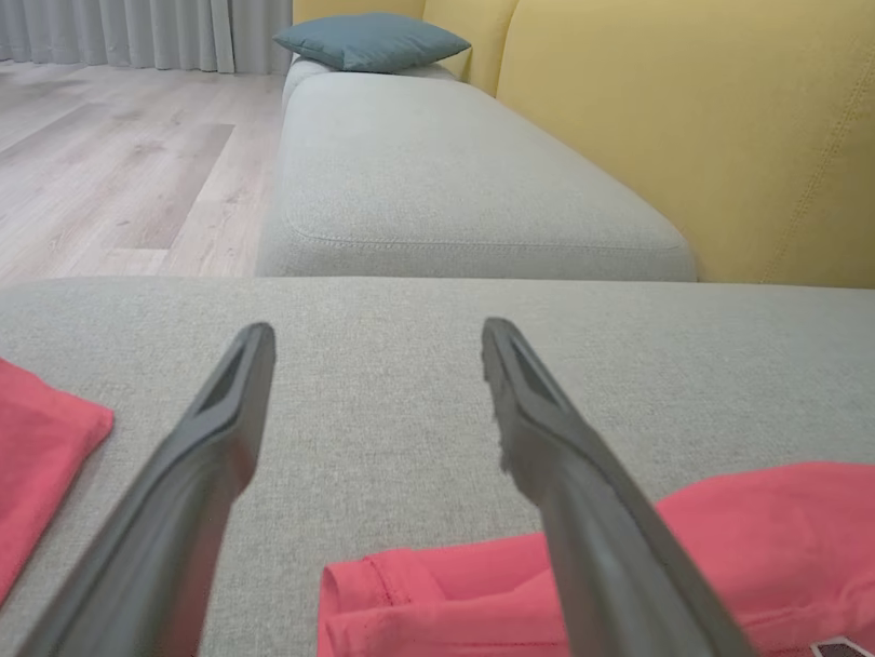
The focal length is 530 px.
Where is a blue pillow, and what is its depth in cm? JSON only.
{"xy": [371, 41], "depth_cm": 158.2}
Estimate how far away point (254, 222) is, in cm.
144.3
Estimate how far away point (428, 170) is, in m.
0.734
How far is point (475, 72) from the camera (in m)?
1.726
